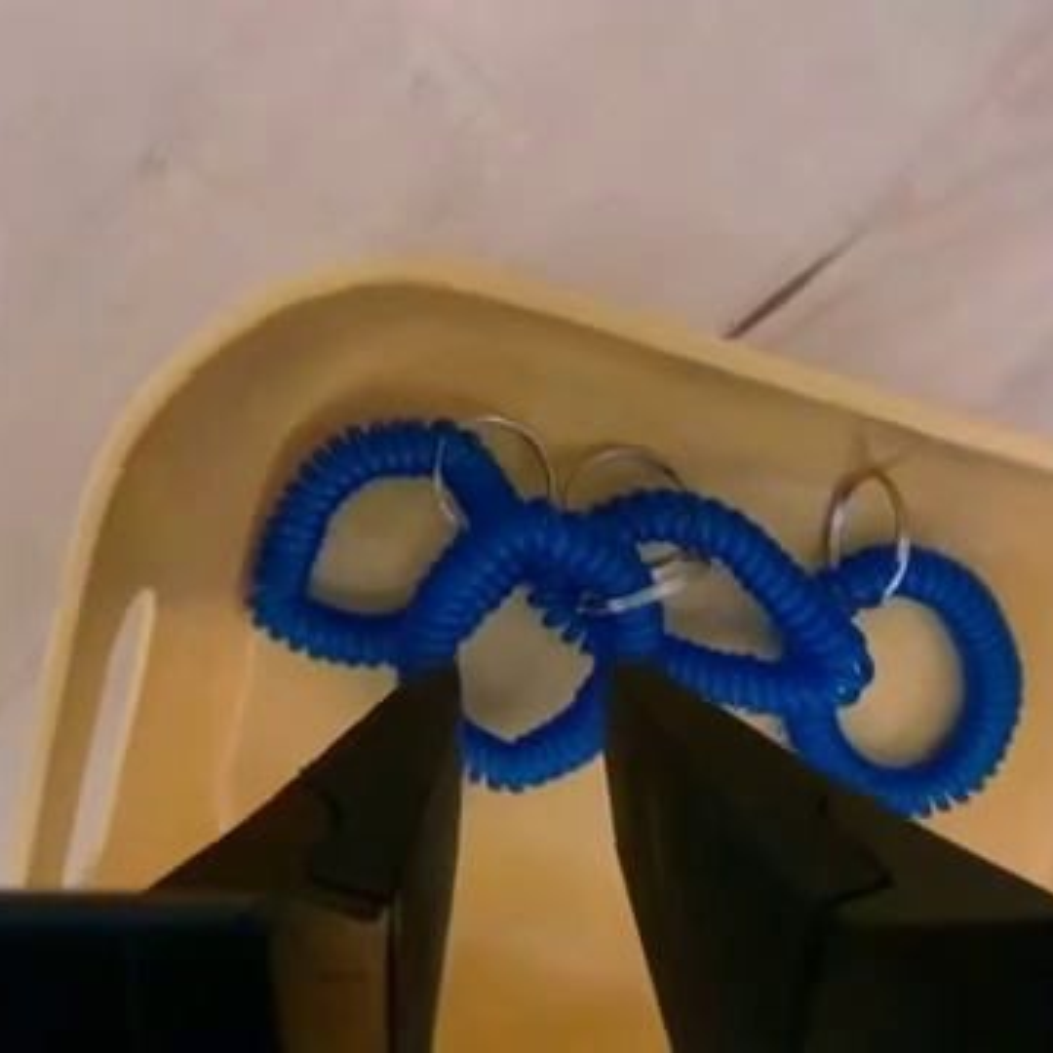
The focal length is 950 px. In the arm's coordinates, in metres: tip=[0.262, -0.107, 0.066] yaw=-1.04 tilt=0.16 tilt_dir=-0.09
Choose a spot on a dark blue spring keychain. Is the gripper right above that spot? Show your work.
Dark blue spring keychain: pixel (527, 542)
Spot straight below the gripper: (439, 571)
Offset right in the image ≈ 0.016 m
Offset up in the image ≈ 0.005 m
Image right, in the arm's axes = (cos(yaw), sin(yaw)) = (cos(-1.04), sin(-1.04)) = (0.506, -0.862)
Image up, in the arm's axes = (-sin(yaw), cos(yaw)) = (0.862, 0.506)
Move = offset right · image right + offset up · image up = 0.016 · (0.506, -0.862) + 0.005 · (0.862, 0.506) = (0.012, -0.011) m
Target = tip + move = (0.262, -0.107) + (0.012, -0.011) = (0.274, -0.118) m
Length of the move = √(0.012² + (-0.011)²) = 0.016 m
Lined up (within 0.02 m)? 0.016 < 0.02, so yes
